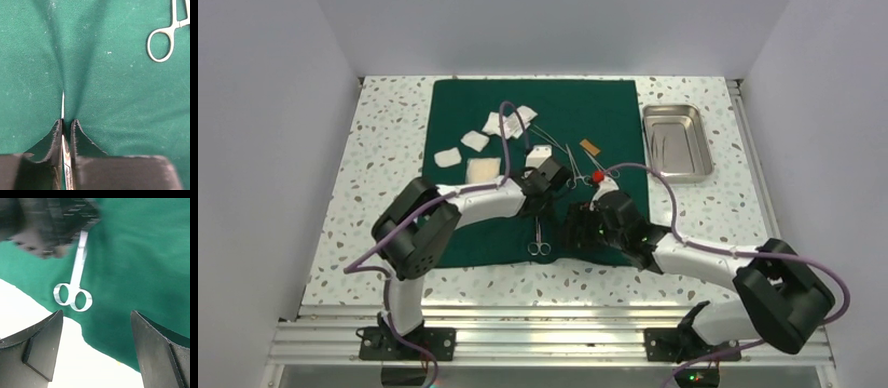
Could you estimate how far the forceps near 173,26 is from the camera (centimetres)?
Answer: Around 13.3 centimetres.
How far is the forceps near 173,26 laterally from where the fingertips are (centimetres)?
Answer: Right 9.3 centimetres.
